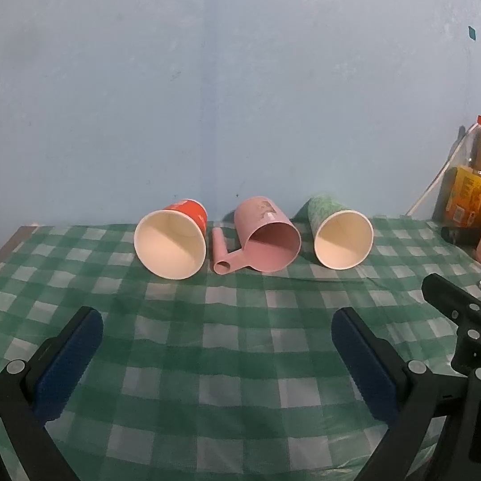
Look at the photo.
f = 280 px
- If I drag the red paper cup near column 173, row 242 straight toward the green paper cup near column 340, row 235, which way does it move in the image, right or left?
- Right
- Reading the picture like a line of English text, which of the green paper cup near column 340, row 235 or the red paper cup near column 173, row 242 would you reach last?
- The green paper cup
